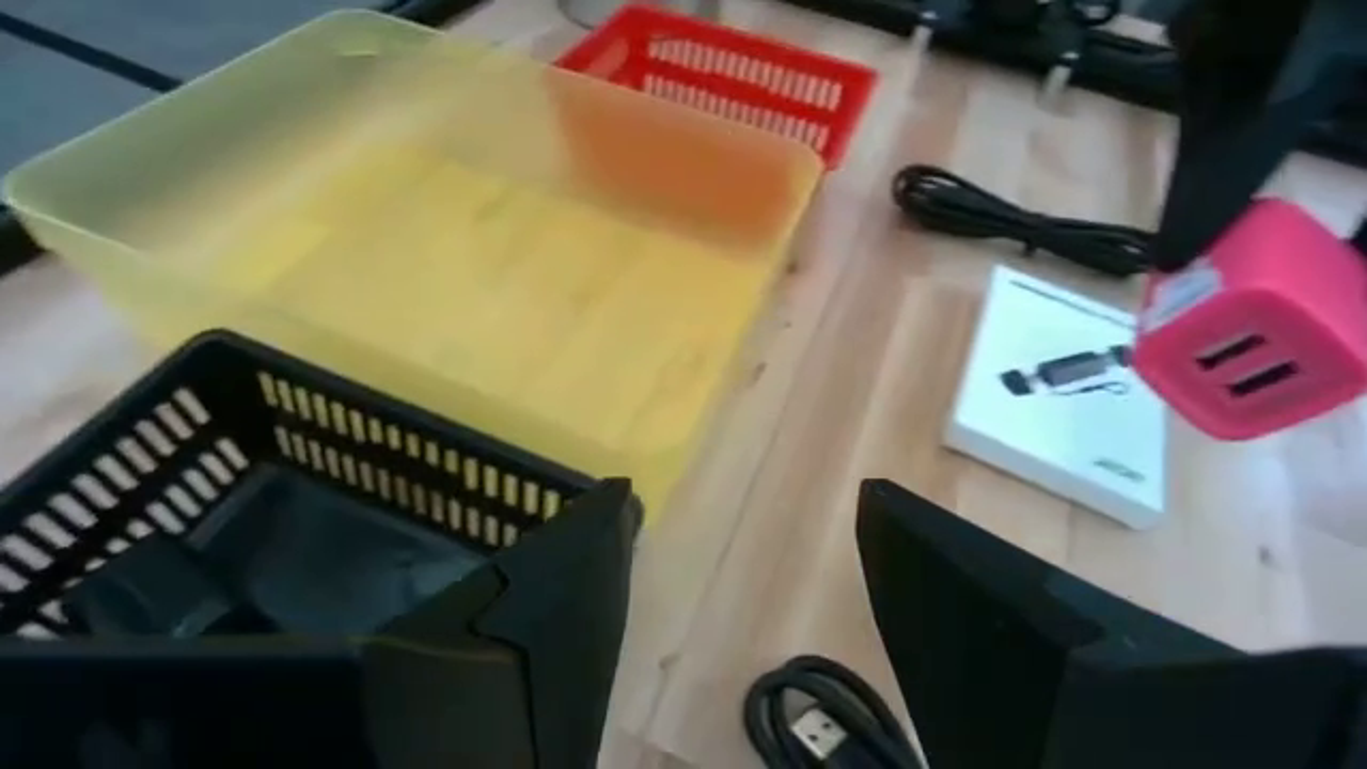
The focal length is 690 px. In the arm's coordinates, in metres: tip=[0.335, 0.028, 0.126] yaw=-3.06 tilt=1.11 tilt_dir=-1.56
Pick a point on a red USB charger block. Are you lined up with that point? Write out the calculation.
Red USB charger block: pixel (1250, 351)
Where the gripper would land if lowered straight down: (659, 758)
Gap right in the picture ≈ 0.102 m
Gap up in the picture ≈ 0.039 m
Picture right, in the arm's axes = (cos(yaw), sin(yaw)) = (cos(-3.06), sin(-3.06)) = (-0.997, -0.082)
Picture up, in the arm's axes = (-sin(yaw), cos(yaw)) = (0.082, -0.997)
Move = gap right × picture right + gap up × picture up = 0.102 × (-0.997, -0.082) + 0.039 × (0.082, -0.997) = (-0.098, -0.047) m
Target = tip + move = (0.335, 0.028) + (-0.098, -0.047) = (0.237, -0.019) m
Length of the move = √((-0.098)² + (-0.047)²) = 0.109 m
Lined up (within 0.02 m)? 0.109 ≥ 0.02, so no
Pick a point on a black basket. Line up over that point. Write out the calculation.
Black basket: pixel (268, 511)
Where the gripper would land if lowered straight down: (659, 758)
Gap right in the picture ≈ -0.139 m
Gap up in the picture ≈ 0.071 m
Picture right, in the arm's axes = (cos(yaw), sin(yaw)) = (cos(-3.06), sin(-3.06)) = (-0.997, -0.082)
Picture up, in the arm's axes = (-sin(yaw), cos(yaw)) = (0.082, -0.997)
Move = gap right × picture right + gap up × picture up = -0.139 × (-0.997, -0.082) + 0.071 × (0.082, -0.997) = (0.144, -0.059) m
Target = tip + move = (0.335, 0.028) + (0.144, -0.059) = (0.479, -0.031) m
Length of the move = √(0.144² + (-0.059)²) = 0.156 m
Already lined up (within 0.02 m)? 0.156 ≥ 0.02, so no
